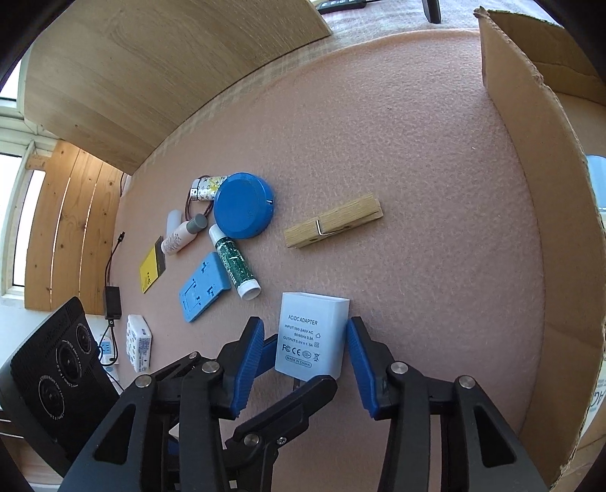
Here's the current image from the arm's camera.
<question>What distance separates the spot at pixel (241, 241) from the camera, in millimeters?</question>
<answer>180 millimeters.</answer>
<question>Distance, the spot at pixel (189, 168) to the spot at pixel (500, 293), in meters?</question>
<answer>0.323 meters.</answer>
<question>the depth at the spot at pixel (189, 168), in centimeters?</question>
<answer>25.1 centimeters.</answer>
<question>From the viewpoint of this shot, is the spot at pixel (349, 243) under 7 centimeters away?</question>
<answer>No.</answer>
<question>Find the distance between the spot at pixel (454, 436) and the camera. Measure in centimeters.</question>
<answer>4.7 centimeters.</answer>
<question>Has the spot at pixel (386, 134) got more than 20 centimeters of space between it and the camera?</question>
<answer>No.</answer>
